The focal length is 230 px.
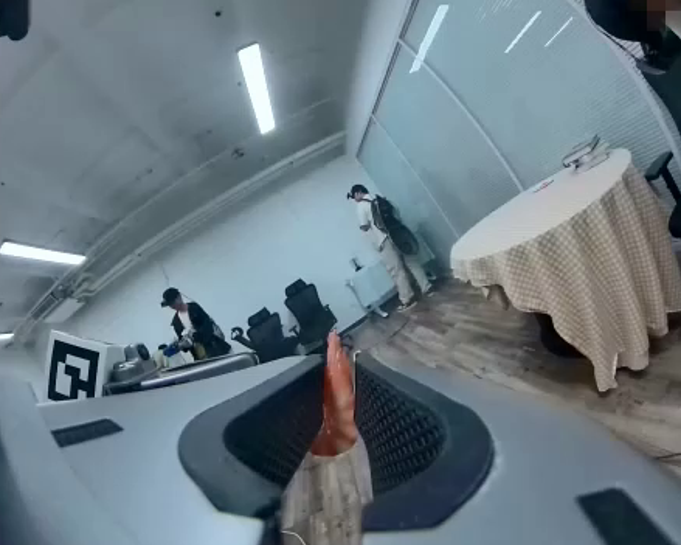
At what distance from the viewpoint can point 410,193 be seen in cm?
287.1

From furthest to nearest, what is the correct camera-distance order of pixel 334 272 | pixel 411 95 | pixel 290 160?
pixel 334 272
pixel 290 160
pixel 411 95

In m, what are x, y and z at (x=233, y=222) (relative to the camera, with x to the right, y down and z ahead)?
(-1.738, -0.776, 3.540)

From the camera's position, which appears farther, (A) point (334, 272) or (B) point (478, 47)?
(A) point (334, 272)

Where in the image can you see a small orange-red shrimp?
[334,399]

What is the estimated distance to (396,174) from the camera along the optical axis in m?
2.90

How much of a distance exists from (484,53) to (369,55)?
4.245ft

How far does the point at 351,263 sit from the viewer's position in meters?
3.61

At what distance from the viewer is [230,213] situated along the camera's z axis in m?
3.55

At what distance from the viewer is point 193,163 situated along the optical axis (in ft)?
10.30

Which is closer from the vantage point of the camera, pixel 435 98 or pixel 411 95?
pixel 435 98

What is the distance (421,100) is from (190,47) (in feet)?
8.16

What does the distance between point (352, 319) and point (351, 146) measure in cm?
269.6

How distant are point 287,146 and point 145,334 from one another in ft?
13.08

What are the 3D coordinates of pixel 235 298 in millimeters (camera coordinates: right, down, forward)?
(-1620, 432, 3463)

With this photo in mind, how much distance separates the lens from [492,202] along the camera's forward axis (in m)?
1.83

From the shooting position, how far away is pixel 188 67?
1.75 meters

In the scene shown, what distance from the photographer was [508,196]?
1.64m
